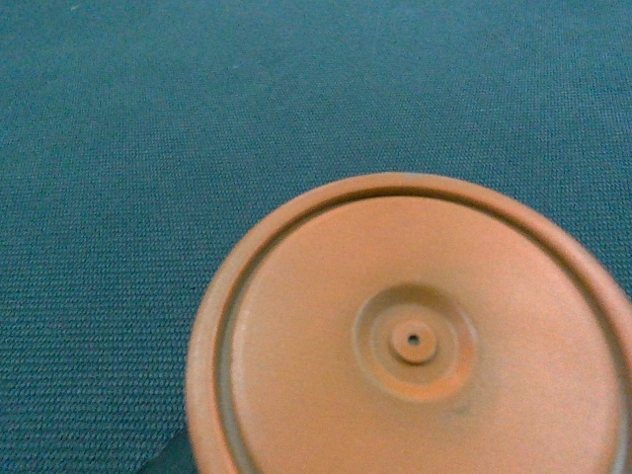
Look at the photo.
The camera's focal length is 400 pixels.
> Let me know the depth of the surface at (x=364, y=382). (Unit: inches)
2.9
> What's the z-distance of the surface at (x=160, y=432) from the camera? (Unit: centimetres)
11.5
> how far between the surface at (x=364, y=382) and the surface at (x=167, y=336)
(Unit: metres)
0.085
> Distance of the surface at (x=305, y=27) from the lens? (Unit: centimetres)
27.2
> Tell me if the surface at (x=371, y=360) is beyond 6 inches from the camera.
no
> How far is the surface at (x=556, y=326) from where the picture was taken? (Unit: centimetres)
7.4
